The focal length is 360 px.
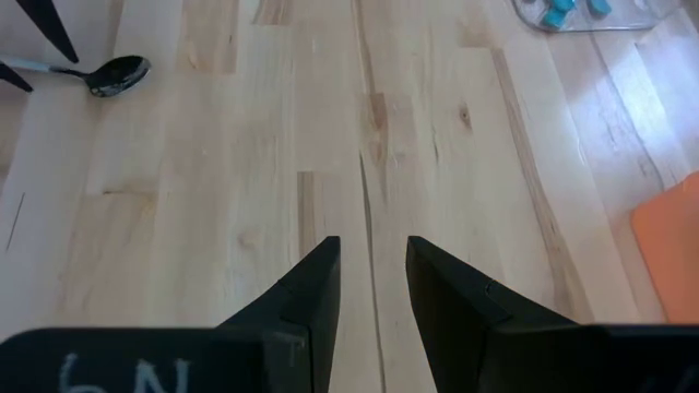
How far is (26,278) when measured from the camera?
198 mm

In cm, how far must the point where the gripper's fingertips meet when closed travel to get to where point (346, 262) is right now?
11.5

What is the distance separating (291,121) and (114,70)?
12.6cm

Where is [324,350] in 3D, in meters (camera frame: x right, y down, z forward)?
(-0.004, 0.030, 0.068)

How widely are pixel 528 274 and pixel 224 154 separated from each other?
216mm

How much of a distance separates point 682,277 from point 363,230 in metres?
0.196

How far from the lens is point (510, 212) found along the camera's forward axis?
246mm

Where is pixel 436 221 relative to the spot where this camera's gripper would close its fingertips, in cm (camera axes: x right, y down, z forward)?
(4.9, 0.0, 12.9)

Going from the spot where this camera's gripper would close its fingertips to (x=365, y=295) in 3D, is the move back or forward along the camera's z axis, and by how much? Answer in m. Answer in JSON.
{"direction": "forward", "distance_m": 0.106}

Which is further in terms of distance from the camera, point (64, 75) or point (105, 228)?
point (64, 75)

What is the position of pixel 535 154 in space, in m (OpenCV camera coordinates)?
(0.142, -0.029, 0.266)

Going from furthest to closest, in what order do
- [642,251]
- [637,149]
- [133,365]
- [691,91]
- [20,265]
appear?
1. [691,91]
2. [637,149]
3. [642,251]
4. [20,265]
5. [133,365]

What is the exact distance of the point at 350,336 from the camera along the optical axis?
0.676 ft

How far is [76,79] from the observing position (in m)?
0.247

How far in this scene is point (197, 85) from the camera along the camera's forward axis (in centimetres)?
25.5

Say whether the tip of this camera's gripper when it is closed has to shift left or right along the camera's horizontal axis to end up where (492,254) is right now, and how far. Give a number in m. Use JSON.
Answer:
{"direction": "right", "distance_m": 0.085}

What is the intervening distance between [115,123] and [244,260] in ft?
0.427

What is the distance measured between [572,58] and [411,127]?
17.0 centimetres

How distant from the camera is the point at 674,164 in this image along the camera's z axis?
0.907 ft

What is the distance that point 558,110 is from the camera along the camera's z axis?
0.283 meters

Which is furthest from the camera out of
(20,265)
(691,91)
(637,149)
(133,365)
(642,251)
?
(691,91)

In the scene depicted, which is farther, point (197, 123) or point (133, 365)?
point (197, 123)

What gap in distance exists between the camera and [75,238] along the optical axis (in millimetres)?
209

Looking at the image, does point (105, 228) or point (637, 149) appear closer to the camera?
point (105, 228)

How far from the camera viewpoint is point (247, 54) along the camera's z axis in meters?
0.270

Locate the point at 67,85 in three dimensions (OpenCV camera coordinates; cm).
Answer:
(-19.5, -7.5, 24.4)

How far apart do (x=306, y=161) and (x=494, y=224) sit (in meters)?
0.135
